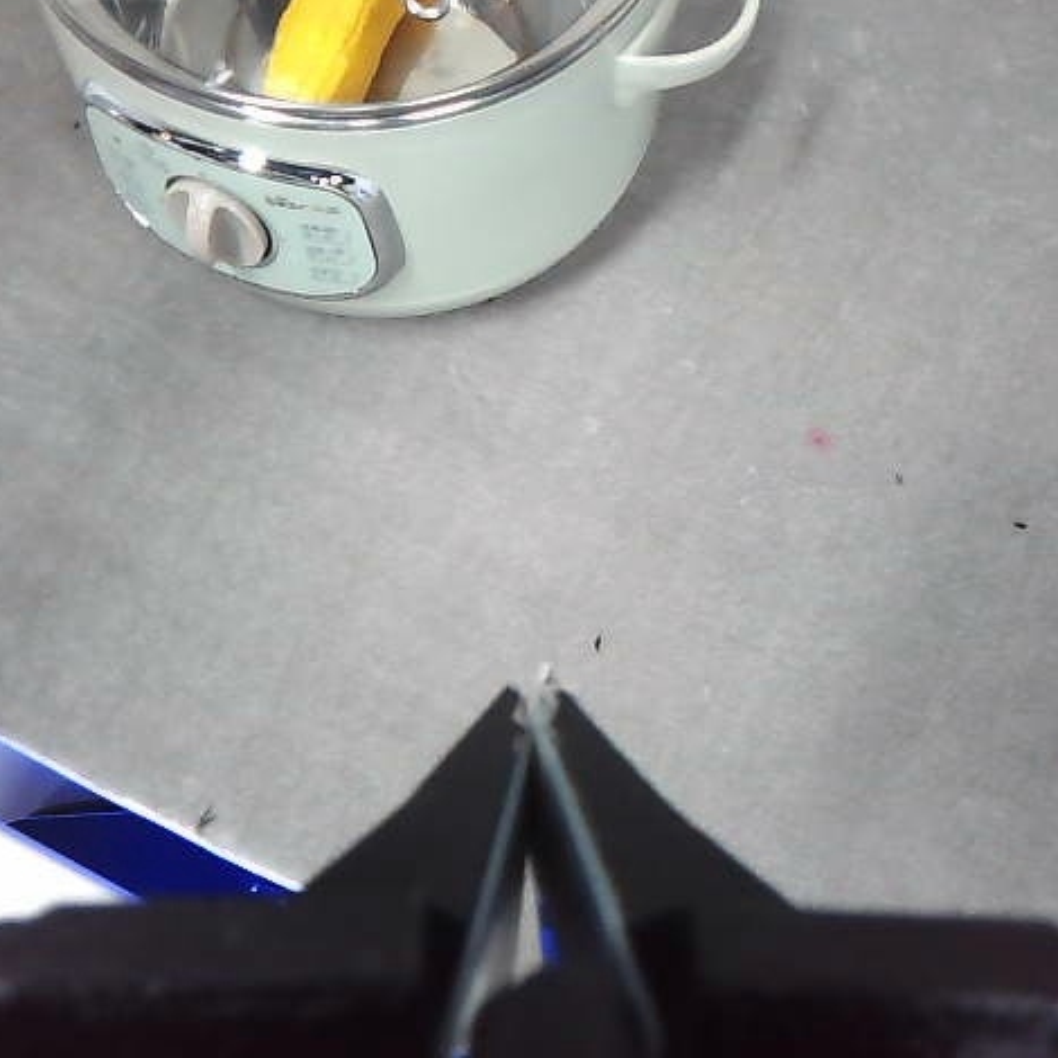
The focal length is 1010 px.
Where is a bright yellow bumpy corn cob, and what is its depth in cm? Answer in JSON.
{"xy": [336, 23], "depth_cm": 40.7}
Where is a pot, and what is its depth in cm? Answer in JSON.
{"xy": [422, 196], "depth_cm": 35.8}
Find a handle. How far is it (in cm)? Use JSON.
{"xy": [642, 73], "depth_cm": 35.9}
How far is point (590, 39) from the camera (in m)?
0.34
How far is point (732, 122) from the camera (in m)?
0.50
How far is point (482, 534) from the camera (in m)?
0.42
